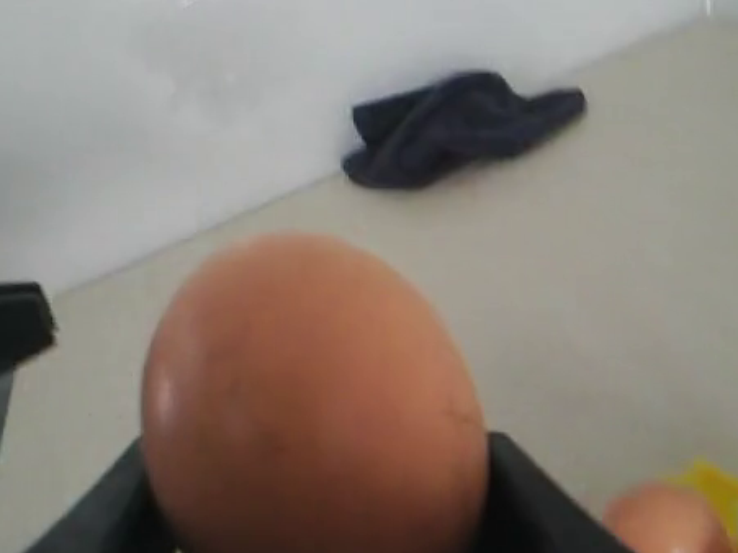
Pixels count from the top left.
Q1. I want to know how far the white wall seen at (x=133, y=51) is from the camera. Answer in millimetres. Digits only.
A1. 652

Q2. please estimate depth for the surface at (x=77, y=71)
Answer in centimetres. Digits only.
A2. 64.6

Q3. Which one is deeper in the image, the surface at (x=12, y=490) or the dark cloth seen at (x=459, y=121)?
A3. dark cloth seen at (x=459, y=121)

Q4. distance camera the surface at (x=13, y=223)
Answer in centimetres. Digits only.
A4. 69.9

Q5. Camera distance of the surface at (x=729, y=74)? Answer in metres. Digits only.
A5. 0.687

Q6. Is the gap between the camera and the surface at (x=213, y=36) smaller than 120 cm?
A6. Yep.

